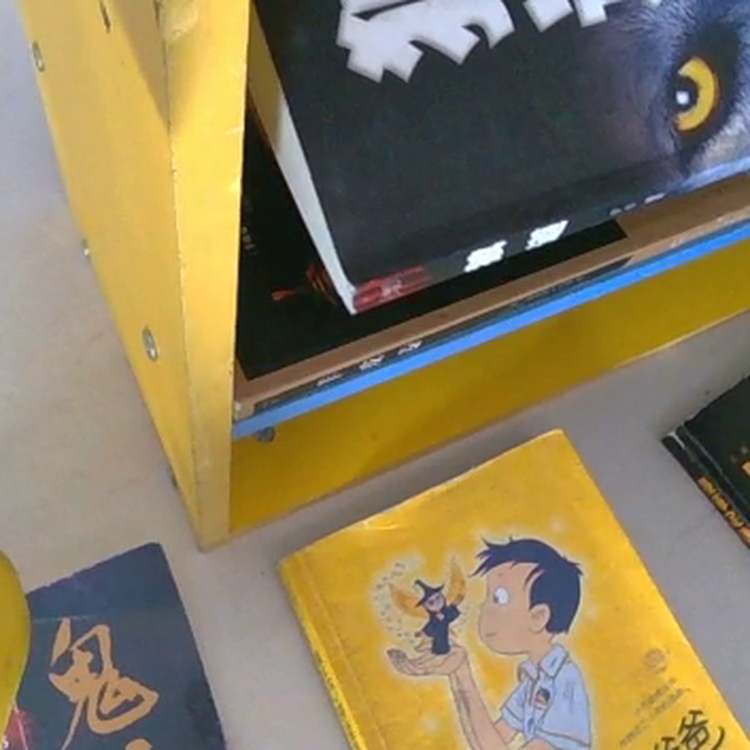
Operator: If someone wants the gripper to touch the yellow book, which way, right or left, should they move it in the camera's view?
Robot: right
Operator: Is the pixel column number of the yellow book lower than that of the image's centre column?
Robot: no
